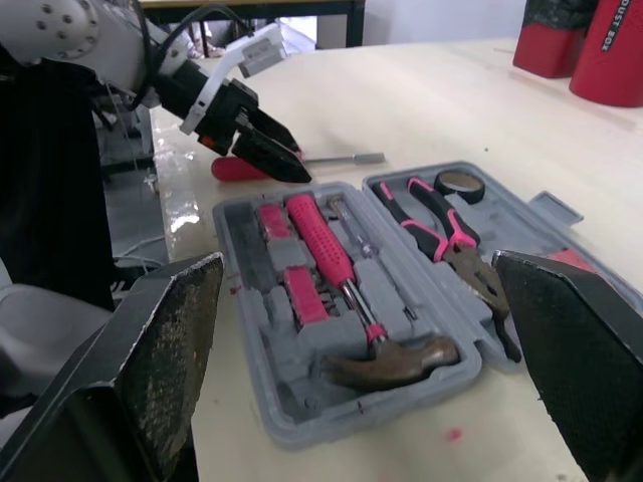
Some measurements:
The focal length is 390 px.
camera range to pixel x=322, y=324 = 0.225 m
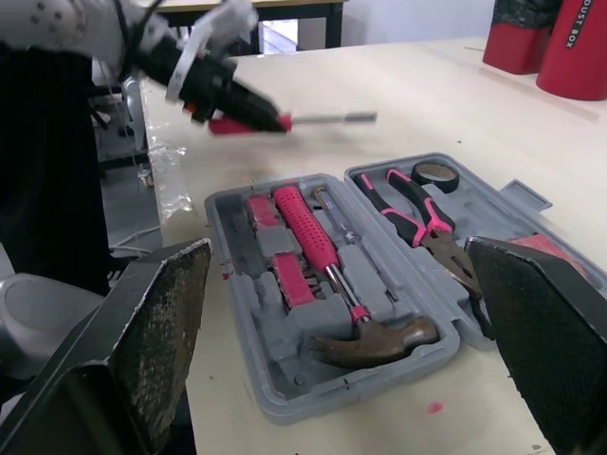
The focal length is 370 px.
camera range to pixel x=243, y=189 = 0.316 m
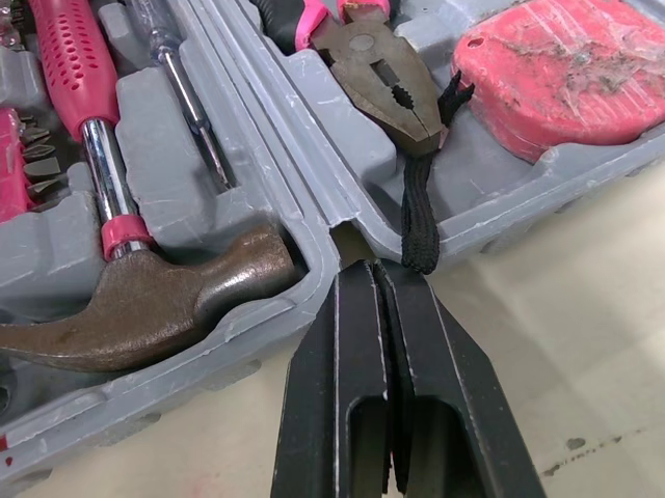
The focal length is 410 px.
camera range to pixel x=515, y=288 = 0.115 m
